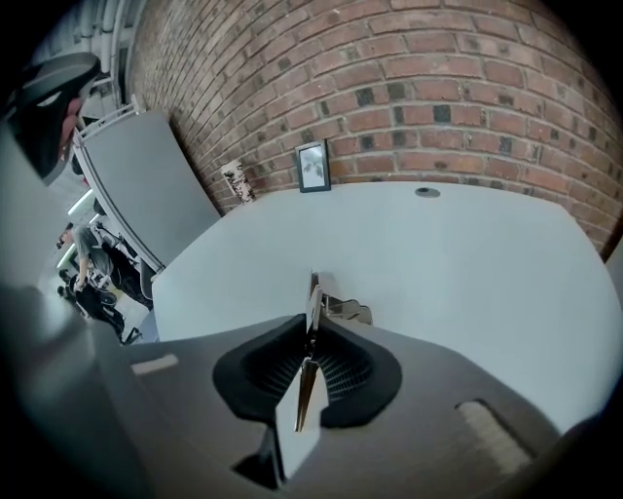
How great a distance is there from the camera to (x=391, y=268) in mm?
176

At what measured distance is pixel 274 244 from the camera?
11.75 inches

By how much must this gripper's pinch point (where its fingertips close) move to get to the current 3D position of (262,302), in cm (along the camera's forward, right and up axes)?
(9.2, -6.4, -3.1)

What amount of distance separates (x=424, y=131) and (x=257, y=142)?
20.80 inches

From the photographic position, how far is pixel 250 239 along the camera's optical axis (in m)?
0.345

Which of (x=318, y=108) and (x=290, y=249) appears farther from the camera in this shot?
(x=318, y=108)

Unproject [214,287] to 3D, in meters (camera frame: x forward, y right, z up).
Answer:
(0.253, -0.190, -0.086)

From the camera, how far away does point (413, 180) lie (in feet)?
1.088

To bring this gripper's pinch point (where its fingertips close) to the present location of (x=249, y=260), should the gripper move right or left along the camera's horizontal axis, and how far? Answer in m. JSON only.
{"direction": "left", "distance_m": 0.117}

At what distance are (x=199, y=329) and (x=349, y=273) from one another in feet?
0.848

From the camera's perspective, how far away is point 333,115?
31.0 centimetres

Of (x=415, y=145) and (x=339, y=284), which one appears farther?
(x=415, y=145)

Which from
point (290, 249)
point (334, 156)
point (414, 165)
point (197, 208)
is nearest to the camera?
point (290, 249)

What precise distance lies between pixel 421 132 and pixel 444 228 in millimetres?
245

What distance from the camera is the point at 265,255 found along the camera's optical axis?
0.913 ft

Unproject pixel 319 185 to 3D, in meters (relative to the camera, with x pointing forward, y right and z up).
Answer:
(0.424, 0.024, 0.176)

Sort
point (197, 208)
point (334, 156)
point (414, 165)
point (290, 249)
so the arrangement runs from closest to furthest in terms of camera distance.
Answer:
point (290, 249) < point (414, 165) < point (334, 156) < point (197, 208)

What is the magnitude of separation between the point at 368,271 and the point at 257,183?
620 mm

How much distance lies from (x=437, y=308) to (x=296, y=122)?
1.716 ft

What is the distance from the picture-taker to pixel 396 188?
0.320 m

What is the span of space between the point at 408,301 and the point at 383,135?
0.373 meters

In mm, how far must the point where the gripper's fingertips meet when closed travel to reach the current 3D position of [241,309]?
141

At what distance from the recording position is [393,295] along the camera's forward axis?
15.0 centimetres

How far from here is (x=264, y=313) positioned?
0.184 metres

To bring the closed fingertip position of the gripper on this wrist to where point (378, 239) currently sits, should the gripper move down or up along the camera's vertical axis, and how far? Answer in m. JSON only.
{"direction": "up", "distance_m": 0.061}

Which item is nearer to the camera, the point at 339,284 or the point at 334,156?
the point at 339,284

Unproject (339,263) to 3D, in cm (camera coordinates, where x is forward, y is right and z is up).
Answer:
(21.0, 4.0, -2.8)
